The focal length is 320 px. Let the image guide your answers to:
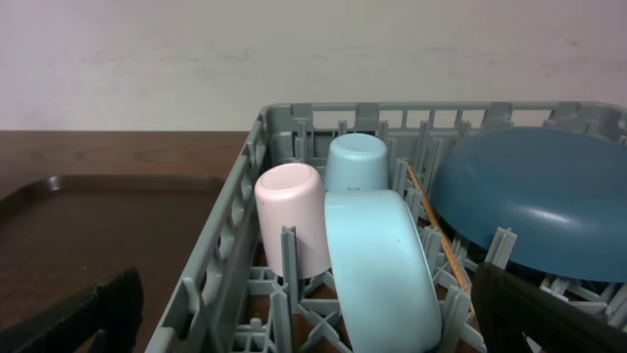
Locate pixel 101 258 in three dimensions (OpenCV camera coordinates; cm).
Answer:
(-22.2, 8.8, 33.4)

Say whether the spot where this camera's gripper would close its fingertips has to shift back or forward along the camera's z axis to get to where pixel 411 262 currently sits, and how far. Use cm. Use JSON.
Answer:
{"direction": "forward", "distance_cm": 6.7}

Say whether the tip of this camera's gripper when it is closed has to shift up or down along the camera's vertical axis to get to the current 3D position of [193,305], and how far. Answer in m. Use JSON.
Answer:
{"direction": "down", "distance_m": 0.035}

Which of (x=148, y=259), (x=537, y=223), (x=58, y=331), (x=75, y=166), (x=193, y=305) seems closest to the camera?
(x=58, y=331)

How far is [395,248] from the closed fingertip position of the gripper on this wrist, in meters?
0.08

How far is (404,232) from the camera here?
6.67 inches

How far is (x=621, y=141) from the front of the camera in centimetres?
37.8

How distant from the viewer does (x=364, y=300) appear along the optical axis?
0.15 metres

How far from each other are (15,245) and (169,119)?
335mm

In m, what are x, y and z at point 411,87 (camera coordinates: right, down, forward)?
(0.181, -0.155, 0.565)

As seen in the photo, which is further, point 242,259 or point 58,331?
point 242,259

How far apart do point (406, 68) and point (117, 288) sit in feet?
1.83

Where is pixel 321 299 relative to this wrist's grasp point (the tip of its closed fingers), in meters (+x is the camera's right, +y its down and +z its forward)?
(0.009, 0.065, 0.159)

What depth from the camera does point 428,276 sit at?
16.3 cm

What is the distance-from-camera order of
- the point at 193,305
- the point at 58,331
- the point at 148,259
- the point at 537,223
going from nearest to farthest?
1. the point at 58,331
2. the point at 193,305
3. the point at 537,223
4. the point at 148,259

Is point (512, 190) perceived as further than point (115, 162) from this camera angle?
No

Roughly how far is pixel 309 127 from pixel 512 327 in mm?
406

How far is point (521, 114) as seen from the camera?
0.48 meters

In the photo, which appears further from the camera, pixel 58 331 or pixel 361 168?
pixel 361 168

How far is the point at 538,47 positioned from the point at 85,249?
0.71 metres

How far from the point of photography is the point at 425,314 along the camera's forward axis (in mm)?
156

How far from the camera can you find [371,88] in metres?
0.57

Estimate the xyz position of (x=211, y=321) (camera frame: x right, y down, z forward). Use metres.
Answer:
(-0.058, 0.086, 0.186)

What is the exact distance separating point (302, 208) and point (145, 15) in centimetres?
49.5

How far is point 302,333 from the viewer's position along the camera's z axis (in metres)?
0.25

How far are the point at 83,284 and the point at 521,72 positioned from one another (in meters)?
0.69

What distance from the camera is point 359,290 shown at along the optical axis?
6.16 inches
